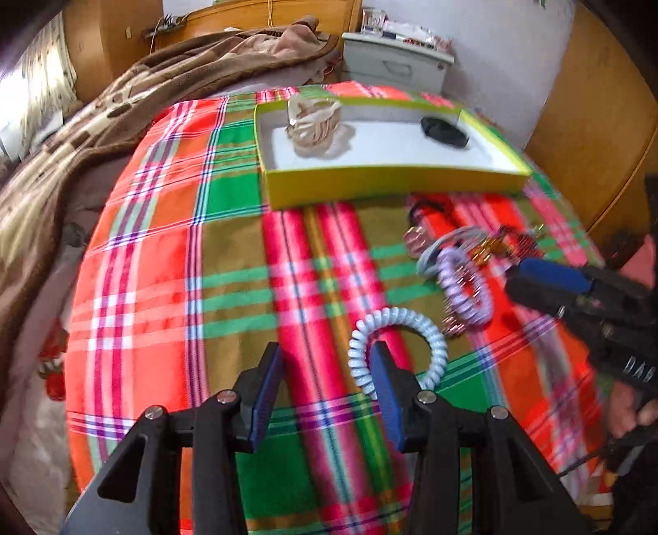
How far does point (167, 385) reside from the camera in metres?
0.110

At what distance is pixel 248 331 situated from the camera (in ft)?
0.432

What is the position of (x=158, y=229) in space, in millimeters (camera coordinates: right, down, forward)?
(-130, -42, 162)

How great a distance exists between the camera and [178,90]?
13.46 inches

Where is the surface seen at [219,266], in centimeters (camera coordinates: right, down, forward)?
(-6.6, -1.0, 14.9)

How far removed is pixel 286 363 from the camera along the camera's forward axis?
0.125m

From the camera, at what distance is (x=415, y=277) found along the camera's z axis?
15.5 cm

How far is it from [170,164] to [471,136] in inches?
14.85

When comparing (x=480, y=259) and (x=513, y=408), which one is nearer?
(x=513, y=408)

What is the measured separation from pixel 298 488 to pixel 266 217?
166 mm

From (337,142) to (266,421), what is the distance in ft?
0.798

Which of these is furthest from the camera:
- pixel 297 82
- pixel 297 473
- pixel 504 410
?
pixel 297 82

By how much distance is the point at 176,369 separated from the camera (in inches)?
4.54

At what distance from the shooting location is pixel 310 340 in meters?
0.132

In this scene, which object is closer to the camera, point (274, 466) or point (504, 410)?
point (504, 410)

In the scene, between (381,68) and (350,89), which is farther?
(381,68)

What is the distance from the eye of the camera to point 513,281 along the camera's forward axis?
0.373ft

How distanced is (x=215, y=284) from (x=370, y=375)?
103 millimetres

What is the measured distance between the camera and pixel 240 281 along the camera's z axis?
0.479 ft

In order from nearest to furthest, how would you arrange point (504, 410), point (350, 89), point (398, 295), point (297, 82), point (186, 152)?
point (504, 410) → point (398, 295) → point (186, 152) → point (350, 89) → point (297, 82)

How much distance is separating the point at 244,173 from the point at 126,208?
0.391 ft

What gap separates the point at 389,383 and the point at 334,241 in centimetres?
10.4

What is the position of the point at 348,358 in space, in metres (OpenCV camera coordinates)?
(0.012, 0.039, 0.128)
